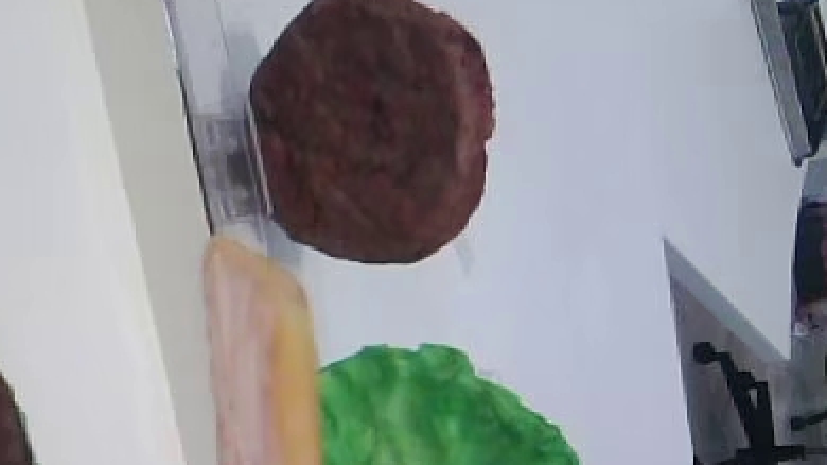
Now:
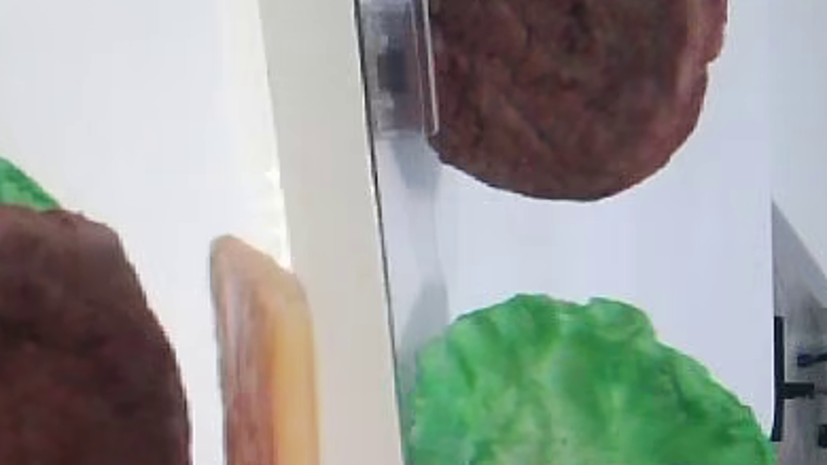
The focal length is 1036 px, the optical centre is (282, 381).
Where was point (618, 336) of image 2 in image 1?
[445, 375]
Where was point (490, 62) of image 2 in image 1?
[318, 154]
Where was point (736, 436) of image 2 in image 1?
[547, 451]
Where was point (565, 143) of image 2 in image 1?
[380, 214]
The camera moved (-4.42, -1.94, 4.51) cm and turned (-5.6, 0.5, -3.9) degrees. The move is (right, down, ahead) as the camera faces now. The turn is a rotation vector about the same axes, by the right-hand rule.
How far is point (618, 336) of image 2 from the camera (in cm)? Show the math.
In image 1: (445, 375)
Lens distortion: small
Without the rotation = (445, 375) rotated by (5.6, -0.5, 3.9) degrees = (440, 284)
Parallax in x = 440 - 618 = -178 px
Pixels from centre = 440 - 282 = 158 px
Depth = (focal length · move right - pixels from centre · move ahead) / parallax = (1036 · (-4.42) - 158 · 4.51) / (-178) = (-4579.12 - 712.58) / (-178) = -5291.7 / (-178) = 29.7 cm
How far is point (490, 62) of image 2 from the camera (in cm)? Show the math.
In image 1: (318, 154)
Lens distortion: small
Without the rotation = (318, 154) rotated by (5.6, -0.5, 3.9) degrees = (329, 48)
Parallax in x = 329 - 490 = -161 px
Pixels from centre = 329 - 282 = 47 px
Depth = (focal length · move right - pixels from centre · move ahead) / parallax = (1036 · (-4.42) - 47 · 4.51) / (-161) = (-4579.12 - 211.97) / (-161) = -4791.09 / (-161) = 29.8 cm
